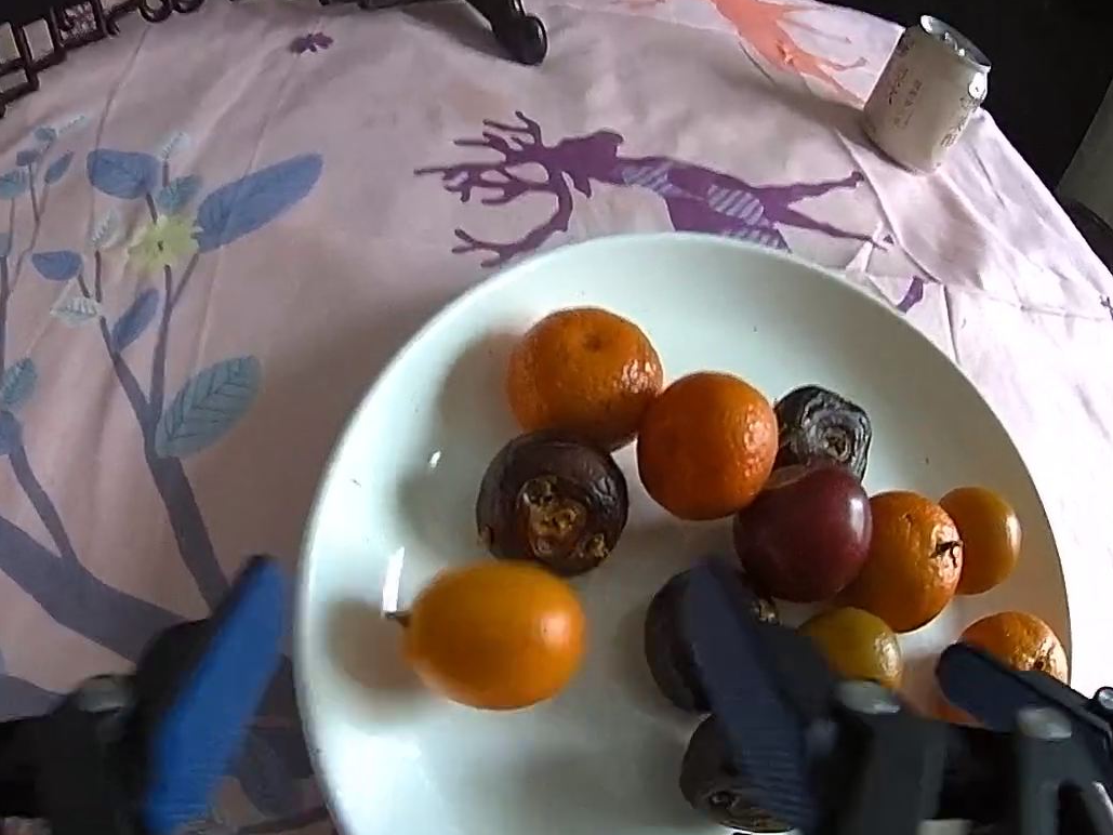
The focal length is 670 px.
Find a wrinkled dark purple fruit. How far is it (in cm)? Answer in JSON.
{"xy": [555, 502], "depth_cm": 16.3}
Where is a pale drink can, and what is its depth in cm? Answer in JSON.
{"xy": [927, 92], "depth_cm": 29.7}
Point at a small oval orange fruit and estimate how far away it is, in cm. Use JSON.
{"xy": [497, 634], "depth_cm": 13.8}
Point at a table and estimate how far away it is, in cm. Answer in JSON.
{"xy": [289, 157], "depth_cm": 27.0}
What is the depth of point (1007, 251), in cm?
29.4
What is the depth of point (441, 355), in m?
0.186
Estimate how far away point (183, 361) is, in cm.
21.1
